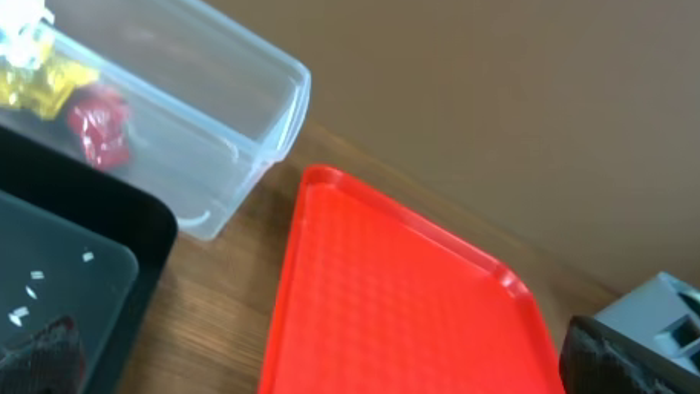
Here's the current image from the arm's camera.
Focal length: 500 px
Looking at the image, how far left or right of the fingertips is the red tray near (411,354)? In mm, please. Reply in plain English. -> Around 68 mm right.
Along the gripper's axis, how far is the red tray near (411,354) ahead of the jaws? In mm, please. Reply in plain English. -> 216 mm more.
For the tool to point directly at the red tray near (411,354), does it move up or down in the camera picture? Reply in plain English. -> Shift down, then it points at the red tray near (411,354).
